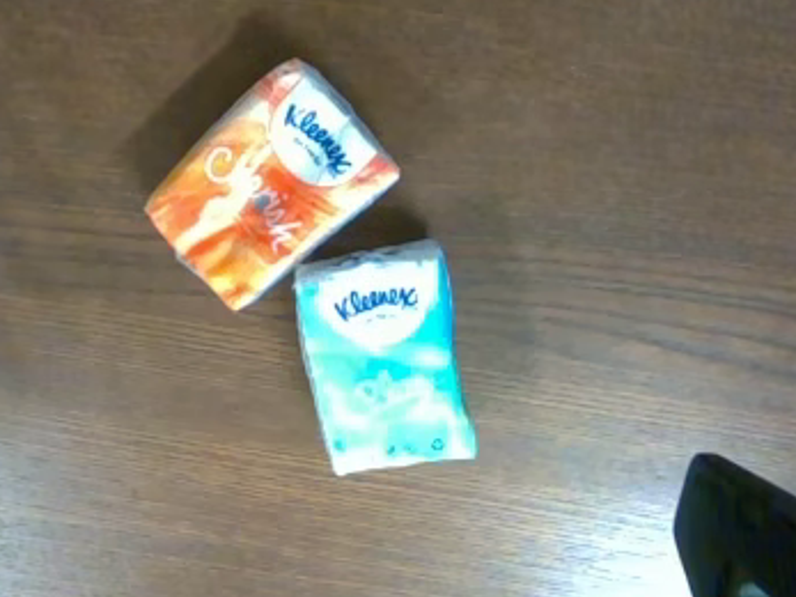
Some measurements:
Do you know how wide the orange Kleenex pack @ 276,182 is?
5.3 cm.
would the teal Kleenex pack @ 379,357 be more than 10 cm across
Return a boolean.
False
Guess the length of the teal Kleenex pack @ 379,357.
7.7 cm.
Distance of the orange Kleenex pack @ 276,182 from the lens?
25.2 cm.
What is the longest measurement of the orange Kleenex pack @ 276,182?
7.8 cm.
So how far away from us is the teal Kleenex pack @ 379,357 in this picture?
25.4 cm.
